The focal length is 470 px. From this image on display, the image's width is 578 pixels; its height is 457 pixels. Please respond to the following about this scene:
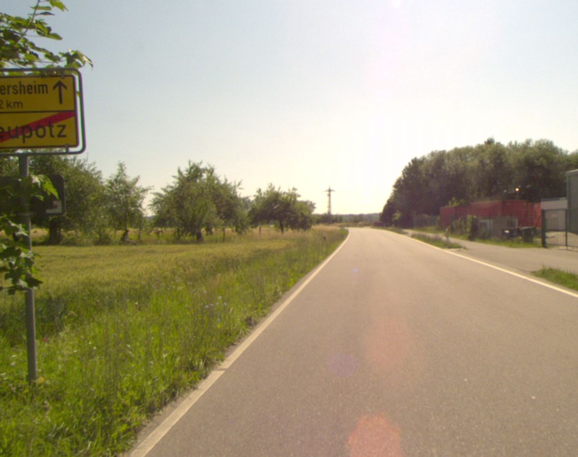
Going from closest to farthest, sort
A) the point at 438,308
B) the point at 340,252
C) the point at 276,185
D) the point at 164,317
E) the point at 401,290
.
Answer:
1. the point at 164,317
2. the point at 438,308
3. the point at 401,290
4. the point at 340,252
5. the point at 276,185

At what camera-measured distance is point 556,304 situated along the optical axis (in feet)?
26.5

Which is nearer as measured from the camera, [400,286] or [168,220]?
[400,286]

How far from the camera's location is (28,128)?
160 inches

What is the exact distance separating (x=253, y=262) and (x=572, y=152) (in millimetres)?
74583

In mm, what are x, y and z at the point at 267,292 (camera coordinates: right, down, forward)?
(-412, 1490, 11052)

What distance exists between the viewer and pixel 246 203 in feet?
159

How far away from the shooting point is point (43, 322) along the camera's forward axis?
7.60 meters

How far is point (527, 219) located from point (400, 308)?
32.8 m

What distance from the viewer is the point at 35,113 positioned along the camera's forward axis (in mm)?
4046

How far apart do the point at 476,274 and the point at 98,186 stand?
28971 mm

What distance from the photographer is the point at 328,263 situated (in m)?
19.2

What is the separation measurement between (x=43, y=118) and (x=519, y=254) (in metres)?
19.5

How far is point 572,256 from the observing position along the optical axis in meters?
17.4

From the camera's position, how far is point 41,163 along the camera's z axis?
407 centimetres

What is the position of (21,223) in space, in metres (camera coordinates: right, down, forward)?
(-1.88, -0.03, 3.73)

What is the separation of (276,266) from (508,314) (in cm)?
951

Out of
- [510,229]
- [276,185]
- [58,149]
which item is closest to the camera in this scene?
[58,149]

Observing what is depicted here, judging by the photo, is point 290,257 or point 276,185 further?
point 276,185

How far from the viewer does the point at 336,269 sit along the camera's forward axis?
655 inches

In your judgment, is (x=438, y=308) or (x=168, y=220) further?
(x=168, y=220)

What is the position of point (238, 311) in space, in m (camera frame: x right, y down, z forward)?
(-0.78, 1.43, 8.27)

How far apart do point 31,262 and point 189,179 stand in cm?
3070
